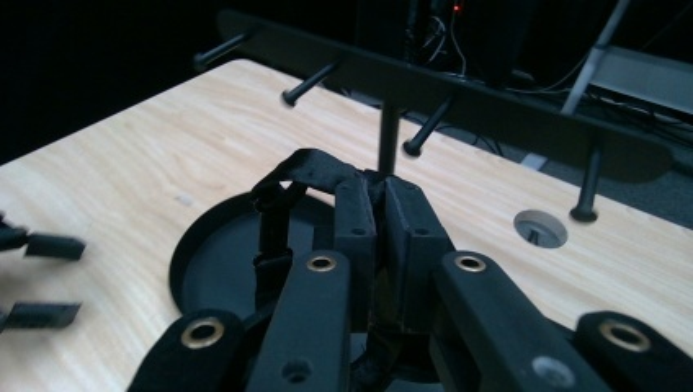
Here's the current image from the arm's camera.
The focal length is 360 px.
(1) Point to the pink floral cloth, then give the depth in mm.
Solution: I can't answer that: there isn't a pink floral cloth in the photo.
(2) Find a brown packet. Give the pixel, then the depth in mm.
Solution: I can't find the brown packet in this picture.
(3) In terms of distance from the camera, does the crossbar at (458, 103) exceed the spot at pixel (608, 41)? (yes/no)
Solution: no
